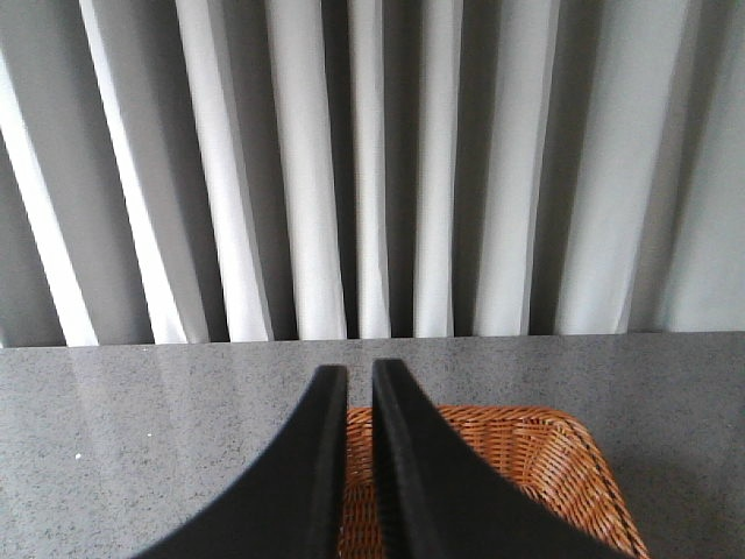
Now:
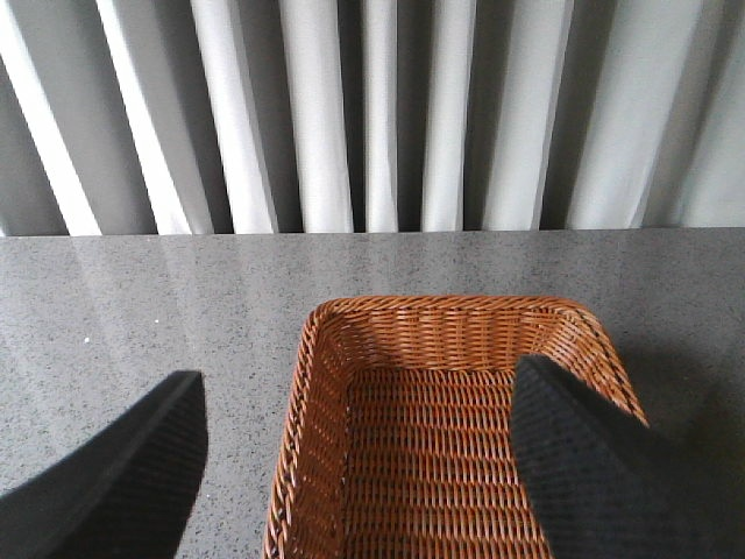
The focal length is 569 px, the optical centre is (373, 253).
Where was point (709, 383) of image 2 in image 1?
[704, 495]
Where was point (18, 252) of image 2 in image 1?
[14, 363]
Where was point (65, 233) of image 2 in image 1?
[63, 343]
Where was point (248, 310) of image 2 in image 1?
[241, 422]
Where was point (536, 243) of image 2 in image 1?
[525, 349]
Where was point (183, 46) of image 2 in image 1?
[187, 167]
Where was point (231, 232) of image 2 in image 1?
[226, 340]
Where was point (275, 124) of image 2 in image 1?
[272, 236]
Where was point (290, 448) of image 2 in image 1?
out of view
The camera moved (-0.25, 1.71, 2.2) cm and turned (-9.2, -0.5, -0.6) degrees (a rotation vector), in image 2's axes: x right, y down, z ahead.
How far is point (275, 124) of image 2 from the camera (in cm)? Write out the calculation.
Same point in image 1: (272, 236)
Lens distortion: small
With the camera's turn undone = (272, 236) rotated by (9.2, 0.5, 0.6) degrees = (276, 142)
Parallax in y = 142 - 124 = 18 px
Pixels from centre = 142 - 253 = -111 px
Depth = (focal length * move down - pixels from centre * move ahead) / parallax = (569 * 1.71 - (-111) * 2.2) / 18 = (972.99 - (-244.2)) / 18 = 1217.19 / 18 = 67.6 cm
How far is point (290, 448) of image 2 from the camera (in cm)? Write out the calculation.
Same point in image 1: out of view, so can't triangulate
Depth by eye ~ 37.9 cm
